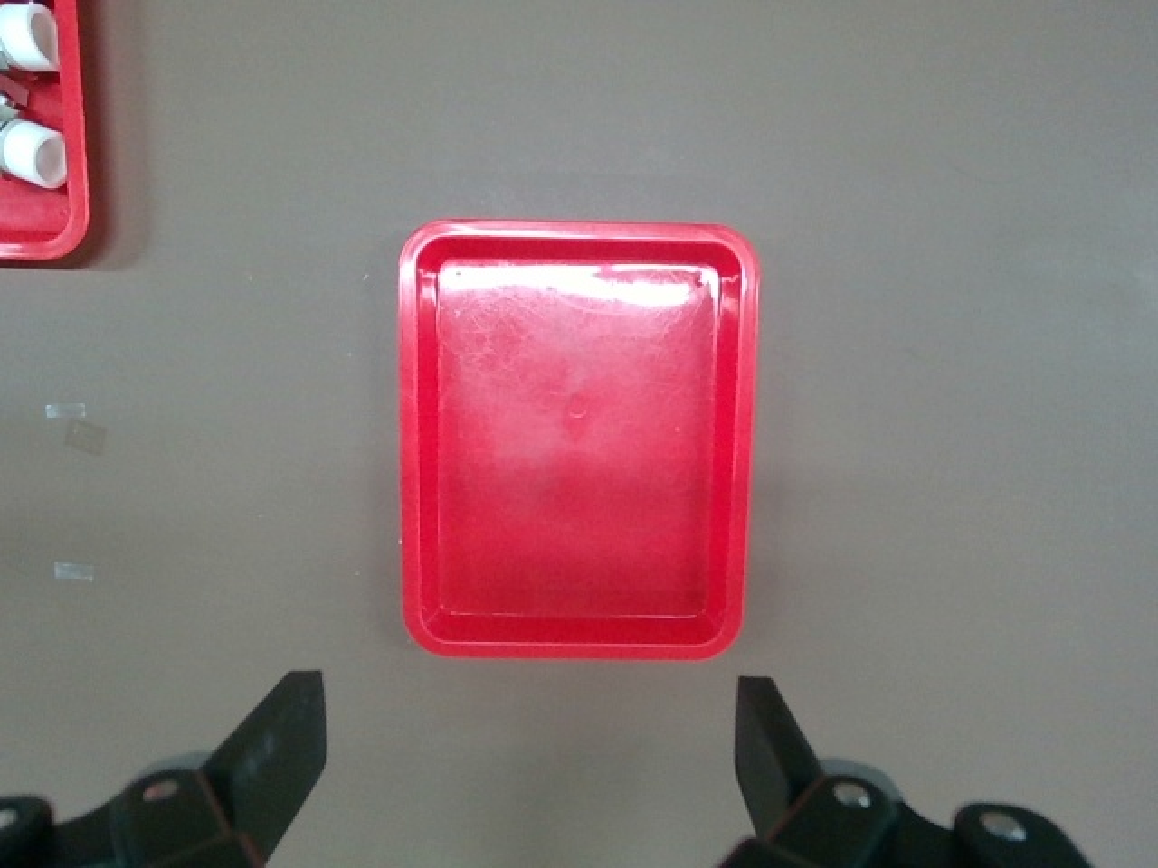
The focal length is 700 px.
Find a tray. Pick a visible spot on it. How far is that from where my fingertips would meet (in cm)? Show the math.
Where the fingertips would meet: pixel (537, 691), depth: about 16.4 cm
Tray: pixel (422, 452), depth: about 53.2 cm
Forward = object depth - fingertip depth = 53.2 - 16.4 = 36.8 cm
Right of the fingertips: about -11.1 cm
Down from the fingertips: about -4.8 cm
Total distance = sqrt(forward^2 + right^2 + down^2) = sqrt(36.8^2 + (-11.1)^2 + (-4.8)^2) = 38.7 cm
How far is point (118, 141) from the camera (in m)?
0.525
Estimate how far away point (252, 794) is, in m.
0.117
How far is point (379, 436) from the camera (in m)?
0.554
